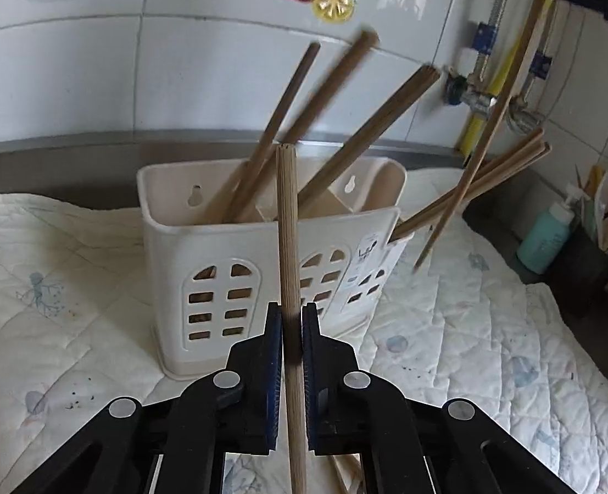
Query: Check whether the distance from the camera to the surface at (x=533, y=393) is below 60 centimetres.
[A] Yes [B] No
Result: A
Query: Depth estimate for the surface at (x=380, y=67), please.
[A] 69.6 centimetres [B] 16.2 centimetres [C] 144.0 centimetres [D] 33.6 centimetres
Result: D
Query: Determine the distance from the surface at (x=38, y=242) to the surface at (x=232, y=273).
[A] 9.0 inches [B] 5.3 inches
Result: A
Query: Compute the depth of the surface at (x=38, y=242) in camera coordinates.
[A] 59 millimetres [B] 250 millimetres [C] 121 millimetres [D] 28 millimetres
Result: B
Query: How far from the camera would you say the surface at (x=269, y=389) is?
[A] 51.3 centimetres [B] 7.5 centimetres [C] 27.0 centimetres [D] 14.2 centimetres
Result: B
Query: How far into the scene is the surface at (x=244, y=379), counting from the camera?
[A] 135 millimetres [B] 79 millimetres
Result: B
